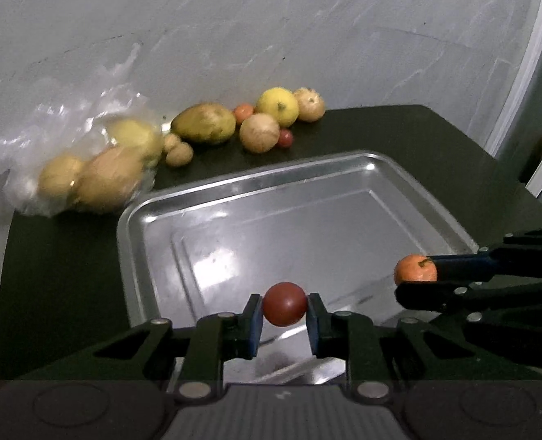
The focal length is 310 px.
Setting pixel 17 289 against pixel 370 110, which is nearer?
pixel 17 289

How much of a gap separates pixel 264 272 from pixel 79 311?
0.493 feet

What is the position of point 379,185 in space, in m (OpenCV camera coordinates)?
(0.117, -0.038, 0.320)

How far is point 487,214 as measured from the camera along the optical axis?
0.326 m

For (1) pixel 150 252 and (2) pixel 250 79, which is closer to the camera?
(1) pixel 150 252

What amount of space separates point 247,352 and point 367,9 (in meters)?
0.433

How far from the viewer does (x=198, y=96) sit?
335mm

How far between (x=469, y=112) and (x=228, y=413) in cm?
83.0

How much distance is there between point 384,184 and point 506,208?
0.674 feet

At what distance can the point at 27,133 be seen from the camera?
24.5 centimetres

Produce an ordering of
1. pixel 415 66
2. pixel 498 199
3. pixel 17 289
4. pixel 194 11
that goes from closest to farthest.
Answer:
pixel 17 289, pixel 194 11, pixel 498 199, pixel 415 66

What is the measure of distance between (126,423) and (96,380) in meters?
0.021

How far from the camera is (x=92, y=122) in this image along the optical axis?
287 millimetres

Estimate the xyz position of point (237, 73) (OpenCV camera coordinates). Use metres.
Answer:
(-0.040, -0.174, 0.338)

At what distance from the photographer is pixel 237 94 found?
0.359 metres

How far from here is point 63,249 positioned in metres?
0.231

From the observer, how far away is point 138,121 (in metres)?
0.291

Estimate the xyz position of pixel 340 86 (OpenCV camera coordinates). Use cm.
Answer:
(10.1, -19.9, 42.1)

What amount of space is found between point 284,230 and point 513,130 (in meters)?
0.871

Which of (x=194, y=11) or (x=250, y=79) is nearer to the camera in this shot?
(x=194, y=11)

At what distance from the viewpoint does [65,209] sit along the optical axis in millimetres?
250

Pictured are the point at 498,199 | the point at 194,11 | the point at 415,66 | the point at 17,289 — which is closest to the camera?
the point at 17,289

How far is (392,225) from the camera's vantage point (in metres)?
0.290
